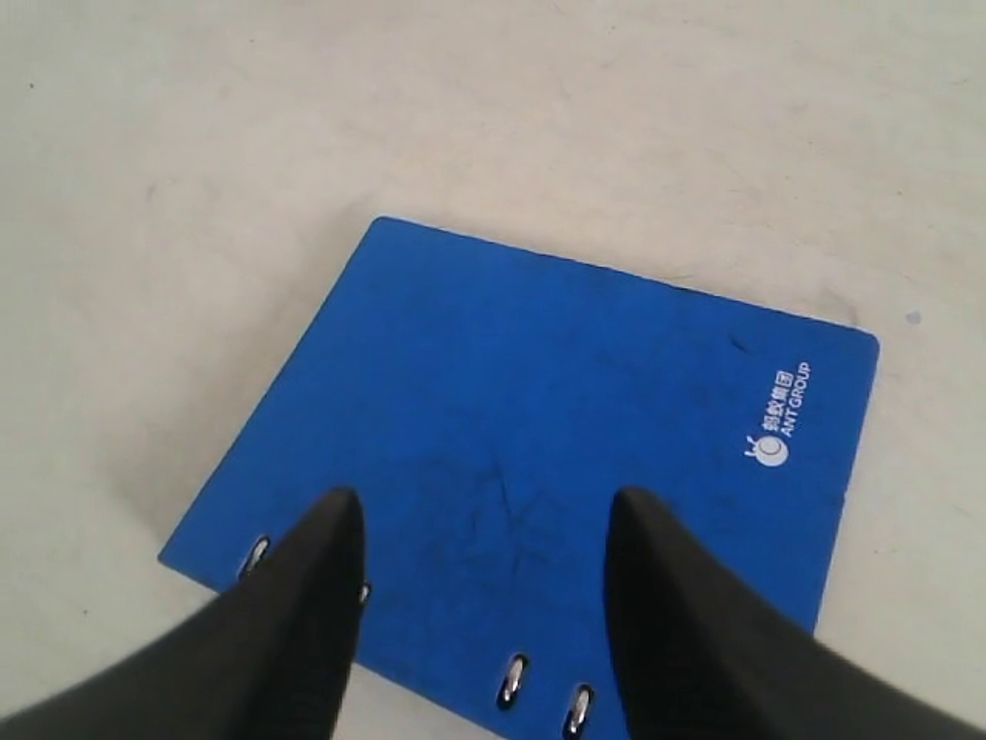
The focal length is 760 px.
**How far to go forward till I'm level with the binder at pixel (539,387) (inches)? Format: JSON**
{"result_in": 5.2}

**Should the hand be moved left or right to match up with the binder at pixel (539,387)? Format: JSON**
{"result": "right"}

